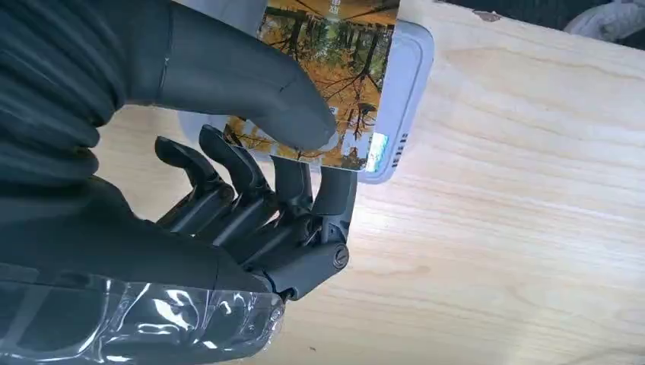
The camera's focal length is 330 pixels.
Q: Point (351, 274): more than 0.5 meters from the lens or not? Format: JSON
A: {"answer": false}
